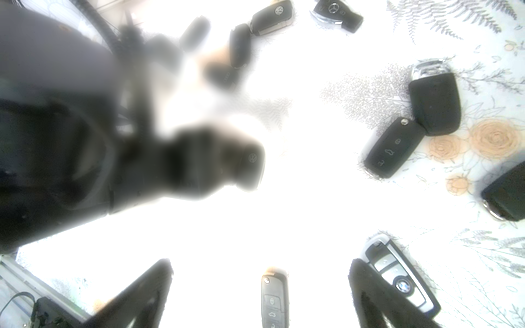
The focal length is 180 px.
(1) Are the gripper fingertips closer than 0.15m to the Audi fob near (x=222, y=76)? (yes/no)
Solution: no
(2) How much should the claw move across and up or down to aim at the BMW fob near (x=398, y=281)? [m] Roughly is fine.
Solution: 0.14m right and 0.09m down
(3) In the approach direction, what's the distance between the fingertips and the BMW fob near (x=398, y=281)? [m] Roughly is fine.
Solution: about 0.05m
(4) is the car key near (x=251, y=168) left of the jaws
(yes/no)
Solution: yes
